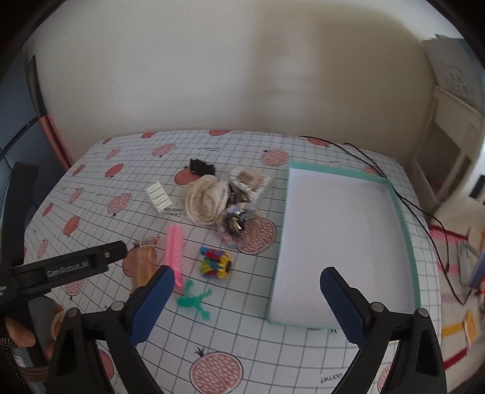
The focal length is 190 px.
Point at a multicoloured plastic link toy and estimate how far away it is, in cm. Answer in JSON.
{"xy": [216, 264], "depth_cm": 23.5}
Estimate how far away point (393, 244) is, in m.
0.250
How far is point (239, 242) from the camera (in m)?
0.282
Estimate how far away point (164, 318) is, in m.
0.210
